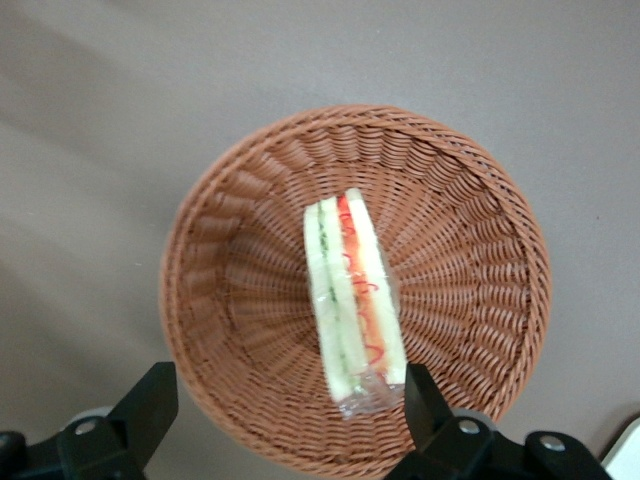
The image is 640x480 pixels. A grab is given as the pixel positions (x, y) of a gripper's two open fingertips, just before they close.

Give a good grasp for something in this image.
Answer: [[299, 345], [421, 322]]

